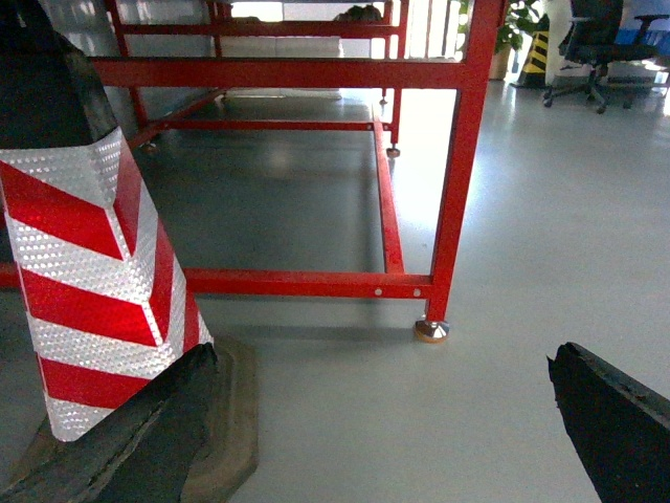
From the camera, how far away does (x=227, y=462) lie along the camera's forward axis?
66.3 cm

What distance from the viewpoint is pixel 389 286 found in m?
0.883

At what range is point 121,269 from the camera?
1.702 ft

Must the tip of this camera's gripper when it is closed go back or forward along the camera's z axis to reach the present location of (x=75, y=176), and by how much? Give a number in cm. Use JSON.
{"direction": "forward", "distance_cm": 36.6}

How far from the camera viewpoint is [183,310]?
66.5 centimetres

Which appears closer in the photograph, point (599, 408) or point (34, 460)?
point (599, 408)

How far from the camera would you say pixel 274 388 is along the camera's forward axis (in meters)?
0.829

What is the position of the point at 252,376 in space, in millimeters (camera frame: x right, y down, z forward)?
(-176, 228, 822)

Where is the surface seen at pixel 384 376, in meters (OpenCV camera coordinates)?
(0.085, 0.238, 0.858)

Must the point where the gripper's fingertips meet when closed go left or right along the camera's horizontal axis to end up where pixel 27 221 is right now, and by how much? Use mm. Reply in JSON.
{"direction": "left", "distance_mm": 367}

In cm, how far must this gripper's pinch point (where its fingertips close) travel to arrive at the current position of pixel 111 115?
55.7

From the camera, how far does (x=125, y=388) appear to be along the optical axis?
23.15 inches

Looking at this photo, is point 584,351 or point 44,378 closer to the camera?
point 584,351

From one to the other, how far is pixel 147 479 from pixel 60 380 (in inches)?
24.39

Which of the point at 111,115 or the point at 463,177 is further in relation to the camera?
the point at 463,177

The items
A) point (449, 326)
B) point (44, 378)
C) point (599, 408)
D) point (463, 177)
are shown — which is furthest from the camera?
point (449, 326)

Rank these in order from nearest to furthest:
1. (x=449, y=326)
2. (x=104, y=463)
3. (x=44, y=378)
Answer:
1. (x=104, y=463)
2. (x=44, y=378)
3. (x=449, y=326)

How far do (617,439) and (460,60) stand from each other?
67.7cm

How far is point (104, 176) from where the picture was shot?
1.584 feet

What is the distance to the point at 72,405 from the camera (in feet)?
1.920

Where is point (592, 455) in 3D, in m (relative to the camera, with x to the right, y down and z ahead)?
(0.052, 0.041, 0.087)

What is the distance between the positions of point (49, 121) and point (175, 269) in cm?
28.0

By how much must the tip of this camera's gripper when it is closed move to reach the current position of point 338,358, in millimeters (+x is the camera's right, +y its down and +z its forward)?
(-18, 189, 801)

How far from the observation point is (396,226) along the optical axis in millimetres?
1103

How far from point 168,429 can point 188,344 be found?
0.636 meters

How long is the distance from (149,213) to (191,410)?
57.5 centimetres

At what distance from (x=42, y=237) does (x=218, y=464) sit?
0.418m
